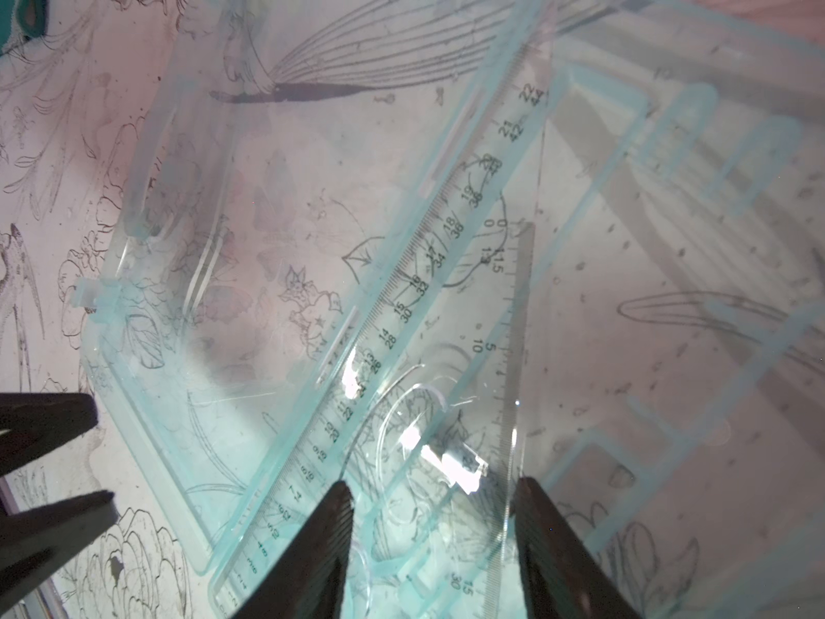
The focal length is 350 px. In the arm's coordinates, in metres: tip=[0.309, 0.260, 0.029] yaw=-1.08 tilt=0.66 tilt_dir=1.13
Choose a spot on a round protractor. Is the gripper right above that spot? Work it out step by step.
Round protractor: pixel (401, 429)
Spot straight below the gripper: (462, 472)
Error right in the picture ≈ -0.023 m
Error up in the picture ≈ 0.010 m
Picture right, in the arm's axes = (cos(yaw), sin(yaw)) = (cos(-1.08), sin(-1.08)) = (0.471, -0.882)
Picture up, in the arm's axes = (-sin(yaw), cos(yaw)) = (0.882, 0.471)
Move = error right · picture right + error up · picture up = -0.023 · (0.471, -0.882) + 0.010 · (0.882, 0.471) = (-0.002, 0.025) m
Goal = tip + move = (0.309, 0.260) + (-0.002, 0.025) = (0.307, 0.285) m
Distance to move = √((-0.002)² + 0.025²) = 0.025 m
Lined up (within 0.02 m)? 0.025 ≥ 0.02, so no
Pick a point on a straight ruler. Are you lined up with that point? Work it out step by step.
Straight ruler: pixel (429, 251)
Spot straight below the gripper: (462, 472)
Error right in the picture ≈ -0.012 m
Error up in the picture ≈ 0.069 m
Picture right, in the arm's axes = (cos(yaw), sin(yaw)) = (cos(-1.08), sin(-1.08)) = (0.471, -0.882)
Picture up, in the arm's axes = (-sin(yaw), cos(yaw)) = (0.882, 0.471)
Move = error right · picture right + error up · picture up = -0.012 · (0.471, -0.882) + 0.069 · (0.882, 0.471) = (0.055, 0.043) m
Goal = tip + move = (0.309, 0.260) + (0.055, 0.043) = (0.364, 0.303) m
Distance to move = √(0.055² + 0.043²) = 0.070 m
Lined up (within 0.02 m)? 0.070 ≥ 0.02, so no
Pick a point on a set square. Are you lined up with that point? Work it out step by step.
Set square: pixel (516, 321)
Spot straight below the gripper: (462, 472)
Error right in the picture ≈ 0.019 m
Error up in the picture ≈ 0.046 m
Picture right, in the arm's axes = (cos(yaw), sin(yaw)) = (cos(-1.08), sin(-1.08)) = (0.471, -0.882)
Picture up, in the arm's axes = (-sin(yaw), cos(yaw)) = (0.882, 0.471)
Move = error right · picture right + error up · picture up = 0.019 · (0.471, -0.882) + 0.046 · (0.882, 0.471) = (0.050, 0.005) m
Goal = tip + move = (0.309, 0.260) + (0.050, 0.005) = (0.359, 0.265) m
Distance to move = √(0.050² + 0.005²) = 0.050 m
Lined up (within 0.02 m)? 0.050 ≥ 0.02, so no
